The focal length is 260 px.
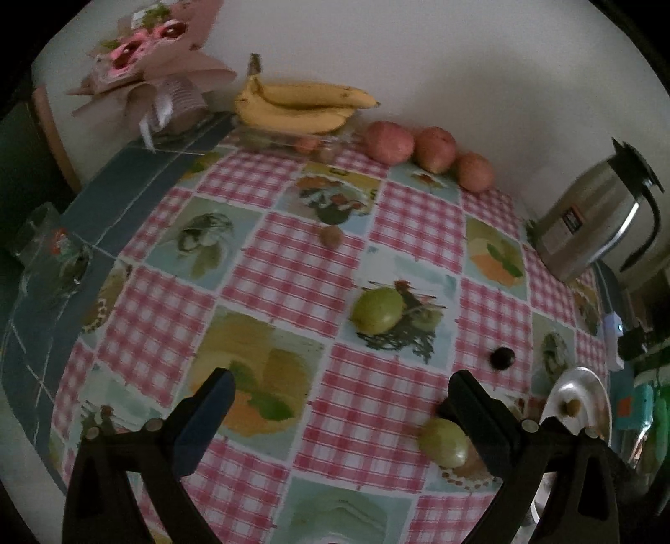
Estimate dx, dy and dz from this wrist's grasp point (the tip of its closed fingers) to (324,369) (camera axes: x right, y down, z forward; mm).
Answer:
(-13, 32, 94)

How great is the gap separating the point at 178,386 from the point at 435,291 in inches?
11.20

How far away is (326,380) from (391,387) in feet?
0.199

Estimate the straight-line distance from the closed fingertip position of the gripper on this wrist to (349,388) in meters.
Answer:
0.102

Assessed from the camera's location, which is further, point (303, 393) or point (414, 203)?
point (414, 203)

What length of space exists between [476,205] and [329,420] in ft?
1.235

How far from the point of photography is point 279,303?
246 millimetres

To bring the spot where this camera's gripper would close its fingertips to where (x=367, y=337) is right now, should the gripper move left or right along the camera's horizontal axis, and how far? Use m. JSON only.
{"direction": "right", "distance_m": 0.027}

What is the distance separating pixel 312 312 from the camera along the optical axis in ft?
0.809

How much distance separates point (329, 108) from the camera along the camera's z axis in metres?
0.317

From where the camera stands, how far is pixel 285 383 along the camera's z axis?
21.4 centimetres

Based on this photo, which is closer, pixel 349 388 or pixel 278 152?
pixel 349 388

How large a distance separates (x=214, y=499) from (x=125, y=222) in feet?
1.180

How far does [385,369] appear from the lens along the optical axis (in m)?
0.231

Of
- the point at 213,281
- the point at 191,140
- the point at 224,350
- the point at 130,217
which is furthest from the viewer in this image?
the point at 191,140

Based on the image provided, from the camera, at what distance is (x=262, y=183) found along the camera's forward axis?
1.021 feet

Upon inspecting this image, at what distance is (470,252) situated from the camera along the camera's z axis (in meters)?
0.306

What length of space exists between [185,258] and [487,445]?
12.04 inches

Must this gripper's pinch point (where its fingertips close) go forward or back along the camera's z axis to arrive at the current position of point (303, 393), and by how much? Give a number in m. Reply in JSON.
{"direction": "forward", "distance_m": 0.081}

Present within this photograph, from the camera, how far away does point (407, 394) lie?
22.3 cm

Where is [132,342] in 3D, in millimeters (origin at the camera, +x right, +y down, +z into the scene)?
(-215, 50, 201)

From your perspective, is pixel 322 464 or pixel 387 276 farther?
pixel 387 276

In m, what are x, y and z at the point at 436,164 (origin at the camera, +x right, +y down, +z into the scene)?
(0.156, -0.208, 0.354)

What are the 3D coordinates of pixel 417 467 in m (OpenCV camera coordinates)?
(0.072, 0.160, 0.191)

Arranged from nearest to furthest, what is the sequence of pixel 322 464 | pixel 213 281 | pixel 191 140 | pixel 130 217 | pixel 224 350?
pixel 322 464, pixel 224 350, pixel 213 281, pixel 130 217, pixel 191 140

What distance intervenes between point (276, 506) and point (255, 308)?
0.188 meters

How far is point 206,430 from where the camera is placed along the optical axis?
7.4cm
